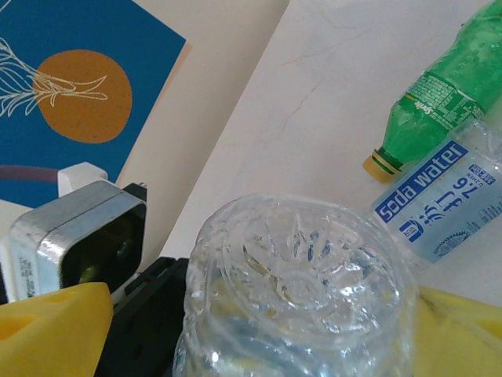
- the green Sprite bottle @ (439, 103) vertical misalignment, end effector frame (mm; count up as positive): 25
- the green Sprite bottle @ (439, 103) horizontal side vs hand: right
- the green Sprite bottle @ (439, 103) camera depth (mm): 236
